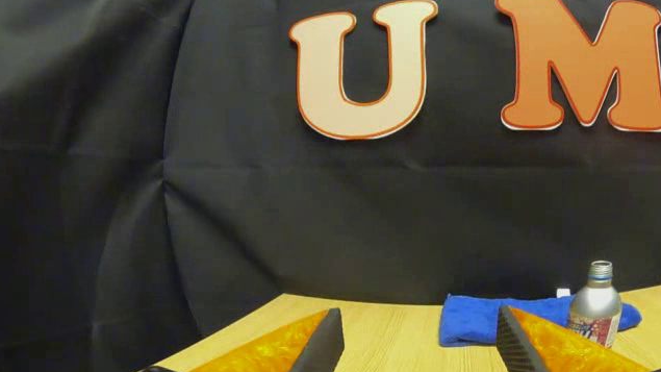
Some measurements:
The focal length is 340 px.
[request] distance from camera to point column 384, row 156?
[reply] 630 mm
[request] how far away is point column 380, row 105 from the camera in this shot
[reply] 621 mm
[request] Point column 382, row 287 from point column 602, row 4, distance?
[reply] 820 mm
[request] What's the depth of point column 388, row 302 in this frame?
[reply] 674 mm
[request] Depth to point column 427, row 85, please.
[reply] 574 mm
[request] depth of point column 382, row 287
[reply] 673 mm
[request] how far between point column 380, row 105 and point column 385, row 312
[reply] 471 mm
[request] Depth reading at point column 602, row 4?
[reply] 393 mm
